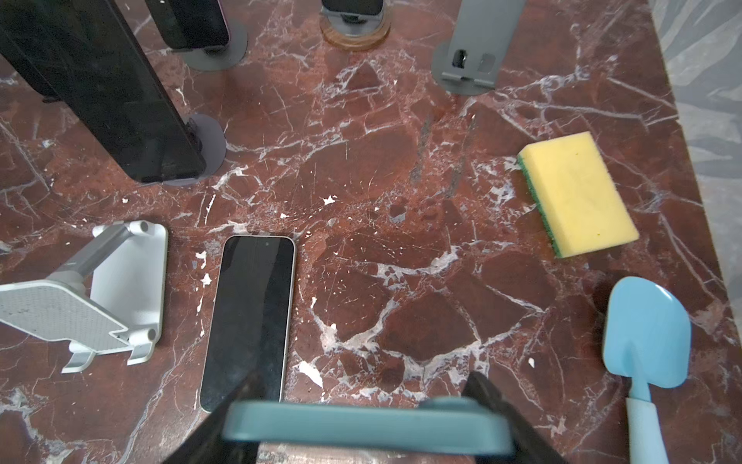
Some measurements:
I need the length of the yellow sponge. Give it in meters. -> 0.114
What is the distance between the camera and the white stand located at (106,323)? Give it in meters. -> 0.199
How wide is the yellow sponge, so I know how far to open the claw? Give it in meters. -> 0.076
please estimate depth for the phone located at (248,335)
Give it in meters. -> 0.238
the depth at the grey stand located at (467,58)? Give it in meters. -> 0.284
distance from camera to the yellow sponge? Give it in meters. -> 0.254
